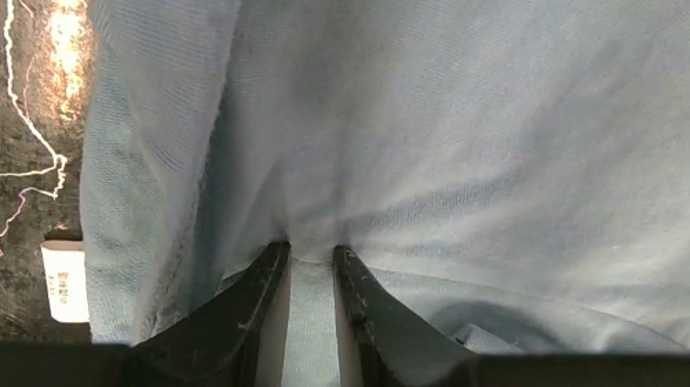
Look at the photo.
(1) Sideways bump of the small white tag @ (62, 255) with the gripper: trailing edge is left or right, camera view?
Solution: Right
(2) In the camera image, with column numbers increasing leftward, does the small white tag @ (62, 255) have a smaller or larger column number than the gripper?
Solution: Larger
(3) When adding a border on one side to centre the cloth @ (464, 66), which side is left without a border, left or right?
Solution: Left
(4) Would a small pan to the right move the cloth @ (464, 66) closer to the edge of the picture?
Solution: No
